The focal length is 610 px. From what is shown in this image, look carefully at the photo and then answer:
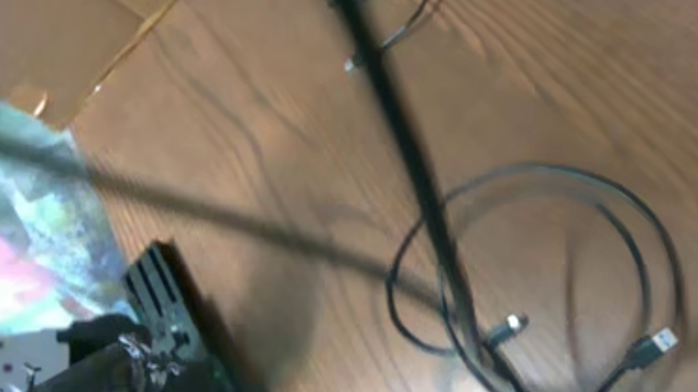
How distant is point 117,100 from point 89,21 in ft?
0.374

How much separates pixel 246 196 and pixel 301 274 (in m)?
0.132

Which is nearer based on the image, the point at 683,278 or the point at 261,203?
the point at 683,278

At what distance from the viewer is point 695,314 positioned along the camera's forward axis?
391 mm

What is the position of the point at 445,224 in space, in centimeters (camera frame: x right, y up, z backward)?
(8.6, -2.5, -53.4)

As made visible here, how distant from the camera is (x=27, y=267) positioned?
1.115 m

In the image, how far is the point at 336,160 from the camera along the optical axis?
24.98 inches

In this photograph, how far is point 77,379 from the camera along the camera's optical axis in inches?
3.39

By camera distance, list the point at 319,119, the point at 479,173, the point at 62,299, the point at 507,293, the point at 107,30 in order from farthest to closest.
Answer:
1. the point at 62,299
2. the point at 107,30
3. the point at 319,119
4. the point at 479,173
5. the point at 507,293

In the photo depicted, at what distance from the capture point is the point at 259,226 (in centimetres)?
66.5

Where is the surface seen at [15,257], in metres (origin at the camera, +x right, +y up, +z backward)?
(-0.542, -0.101, -1.092)

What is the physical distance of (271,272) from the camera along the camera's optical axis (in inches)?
24.88

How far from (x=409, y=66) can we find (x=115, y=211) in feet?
1.431

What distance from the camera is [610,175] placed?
0.460 meters

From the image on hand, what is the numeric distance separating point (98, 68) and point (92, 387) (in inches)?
37.32

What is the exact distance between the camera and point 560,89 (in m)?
0.513

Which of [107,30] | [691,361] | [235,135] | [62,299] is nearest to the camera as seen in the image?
[691,361]

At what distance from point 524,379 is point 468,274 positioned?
9.8 cm

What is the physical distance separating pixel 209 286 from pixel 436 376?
29.0 centimetres

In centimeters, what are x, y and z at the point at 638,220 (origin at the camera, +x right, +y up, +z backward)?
(21.9, -1.9, -43.5)

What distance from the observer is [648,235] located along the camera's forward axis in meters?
0.427

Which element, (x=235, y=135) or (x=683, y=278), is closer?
(x=683, y=278)

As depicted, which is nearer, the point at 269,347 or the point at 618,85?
the point at 618,85
